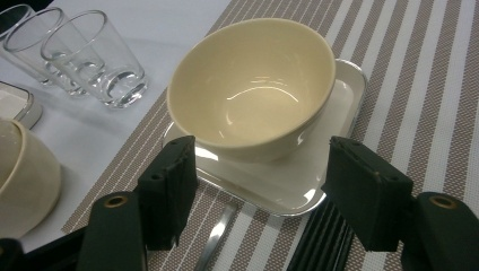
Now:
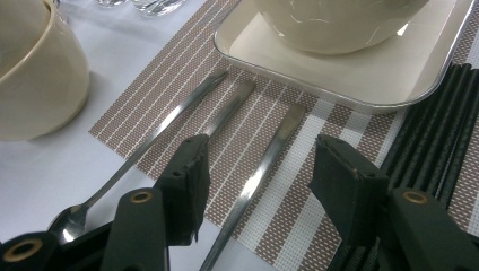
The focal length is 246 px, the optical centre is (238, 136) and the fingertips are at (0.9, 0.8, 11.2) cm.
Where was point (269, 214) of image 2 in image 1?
out of view
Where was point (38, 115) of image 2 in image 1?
[13, 227]
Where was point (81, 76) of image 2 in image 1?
[52, 181]
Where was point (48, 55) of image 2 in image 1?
[20, 180]
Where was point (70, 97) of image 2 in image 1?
[42, 204]
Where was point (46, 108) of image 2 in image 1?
[21, 220]
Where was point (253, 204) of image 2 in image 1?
out of view
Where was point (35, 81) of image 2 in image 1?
[10, 204]
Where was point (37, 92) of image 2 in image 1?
[12, 211]
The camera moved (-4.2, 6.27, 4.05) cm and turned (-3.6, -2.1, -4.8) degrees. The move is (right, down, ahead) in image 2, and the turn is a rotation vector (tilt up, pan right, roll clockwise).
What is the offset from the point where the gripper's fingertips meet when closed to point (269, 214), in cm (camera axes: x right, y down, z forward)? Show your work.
Same point in image 1: out of view, so can't triangulate
Estimated depth: about 13.6 cm
Right of the camera = (x - centre x) * depth / focal length = (269 - 238) * 13.6 / 246 = 1.7 cm
Down from the camera = (y - centre y) * depth / focal length = (214 - 136) * 13.6 / 246 = 4.3 cm
Offset = (right, down, depth) - fingertips = (1.7, 4.3, 13.6) - (0.9, 0.8, 11.2) = (0.8, 3.5, 2.4) cm
Between the fingers? no
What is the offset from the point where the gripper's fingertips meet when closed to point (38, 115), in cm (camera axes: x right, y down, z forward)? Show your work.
Same point in image 1: (13, 227)
Lens distortion: small
With the camera's turn undone = (13, 227) rotated by (3.6, 2.1, 4.8) degrees = (27, 190)
Shift in y = 190 - 115 = 75 px
Pixels from centre = 190 - 136 = 54 px
Depth = (focal length * move down - pixels from centre * move ahead) / shift = (246 * 6.27 - 54 * 4.05) / 75 = (1542.42 - 218.7) / 75 = 1323.72 / 75 = 17.6 cm
Right of the camera: about -14.5 cm
Down from the camera: about -1.5 cm
Offset = (right, down, depth) - fingertips = (-14.5, -1.5, 17.6) - (0.9, 0.8, 11.2) = (-15.4, -2.3, 6.4) cm
Between the fingers? no
